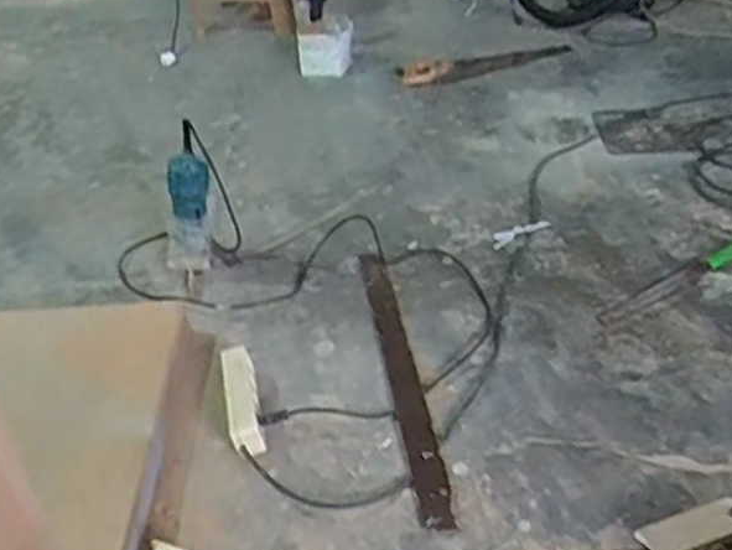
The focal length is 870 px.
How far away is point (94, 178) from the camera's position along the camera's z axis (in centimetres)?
210.3

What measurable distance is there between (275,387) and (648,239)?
78.6 cm

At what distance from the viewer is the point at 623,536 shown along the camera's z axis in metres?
1.102

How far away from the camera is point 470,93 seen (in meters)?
2.415

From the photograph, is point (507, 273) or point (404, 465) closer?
point (404, 465)

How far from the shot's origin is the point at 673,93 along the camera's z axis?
2.289 metres

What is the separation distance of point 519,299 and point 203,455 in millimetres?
599

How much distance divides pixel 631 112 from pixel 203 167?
1314 mm

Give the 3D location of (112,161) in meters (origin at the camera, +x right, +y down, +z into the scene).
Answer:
(-0.637, -0.284, 2.159)

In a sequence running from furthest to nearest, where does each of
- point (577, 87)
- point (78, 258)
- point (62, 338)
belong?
point (577, 87), point (78, 258), point (62, 338)

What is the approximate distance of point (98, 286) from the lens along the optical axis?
1652 millimetres

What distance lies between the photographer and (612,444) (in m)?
1.235

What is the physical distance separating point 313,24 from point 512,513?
6.104ft

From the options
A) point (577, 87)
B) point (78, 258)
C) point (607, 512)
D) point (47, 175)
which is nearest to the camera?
point (607, 512)

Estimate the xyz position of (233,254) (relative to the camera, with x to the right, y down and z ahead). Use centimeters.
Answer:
(-26.0, -4.0, 169.0)

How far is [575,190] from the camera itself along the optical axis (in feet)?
5.847

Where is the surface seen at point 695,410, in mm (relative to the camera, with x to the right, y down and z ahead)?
(481, 198, 1276)

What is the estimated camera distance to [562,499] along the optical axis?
1173mm

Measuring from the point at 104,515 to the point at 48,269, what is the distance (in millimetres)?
804

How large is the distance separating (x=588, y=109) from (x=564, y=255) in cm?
95.4

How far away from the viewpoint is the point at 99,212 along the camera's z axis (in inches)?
80.72

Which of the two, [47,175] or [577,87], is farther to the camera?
[577,87]

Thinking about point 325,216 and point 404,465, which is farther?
point 325,216
